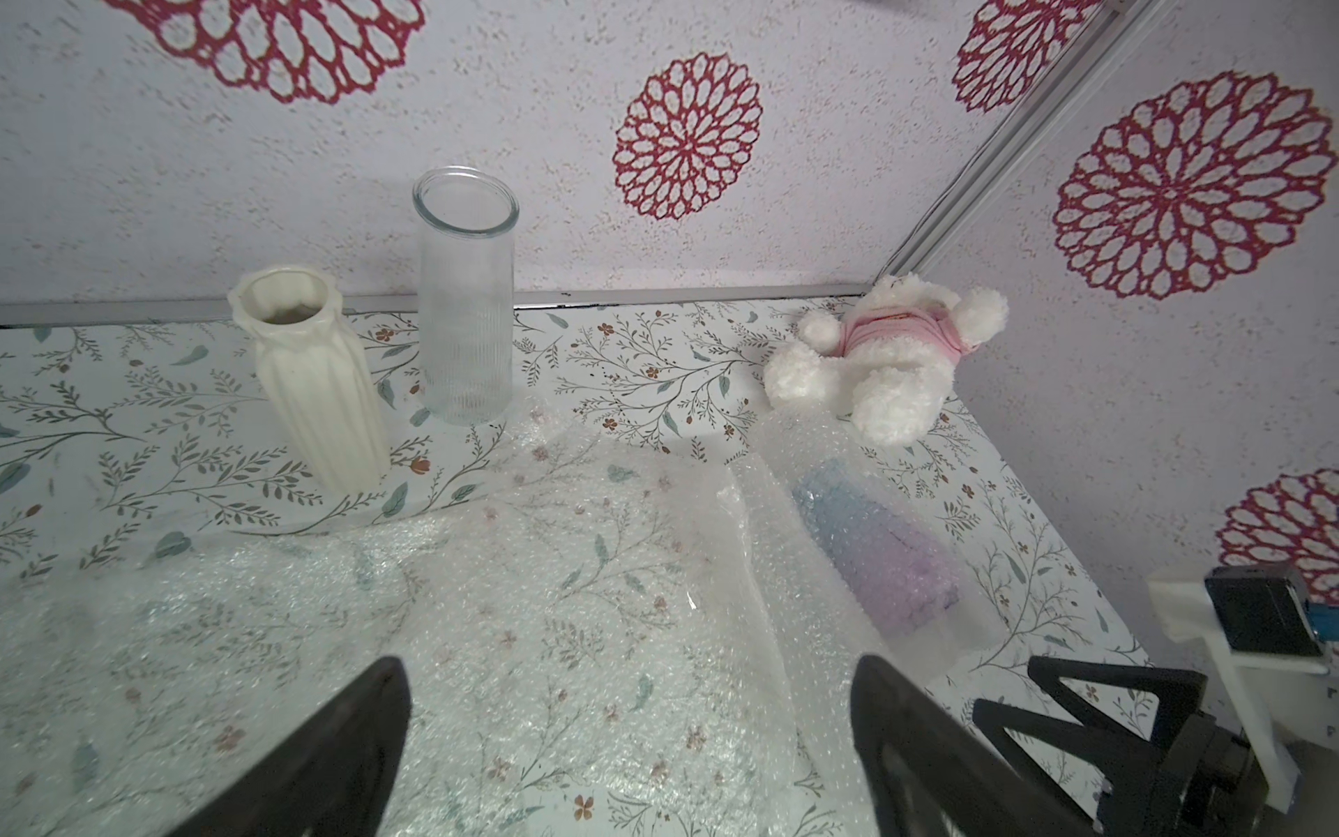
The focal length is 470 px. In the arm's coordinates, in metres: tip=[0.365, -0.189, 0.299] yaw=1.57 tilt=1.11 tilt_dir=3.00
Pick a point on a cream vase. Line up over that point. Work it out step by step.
Cream vase: at (320, 383)
Where the gripper would land: (529, 746)
Error right in the image ≈ -0.149 m
Error up in the image ≈ 0.156 m
Image right, in the arm's axes = (cos(yaw), sin(yaw)) = (cos(1.57), sin(1.57)) = (0.001, 1.000)
Image up, in the arm's axes = (-sin(yaw), cos(yaw)) = (-1.000, 0.001)
Move = error right × image right + error up × image up = -0.149 × (0.001, 1.000) + 0.156 × (-1.000, 0.001) = (-0.156, -0.149) m
New position = tip + move = (0.365, -0.189) + (-0.156, -0.149) = (0.209, -0.338) m
Distance to move = √((-0.156)² + (-0.149)²) = 0.216 m
Lined up already (within 0.02 m)? 0.216 ≥ 0.02, so no
